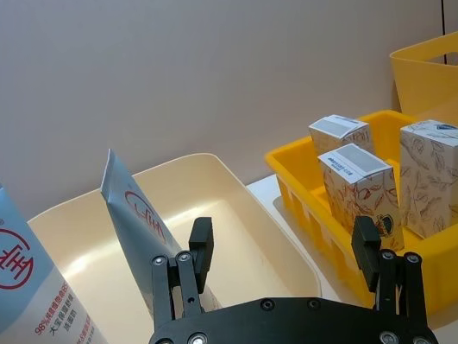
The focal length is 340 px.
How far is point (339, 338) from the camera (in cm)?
11.7
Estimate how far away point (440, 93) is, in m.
0.433
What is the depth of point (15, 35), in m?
0.363
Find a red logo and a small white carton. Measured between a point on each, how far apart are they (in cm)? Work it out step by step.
Red logo: at (15, 261), depth ≈ 20.1 cm
Small white carton: at (442, 175), depth ≈ 26.8 cm
Offset in the image plane ≈ 29.3 cm
Depth offset = 26.8 − 20.1 = 6.7 cm
Total distance = √(offset in the image plane² + depth offset²) = √(29.3² + 6.7²) = 30.1 cm
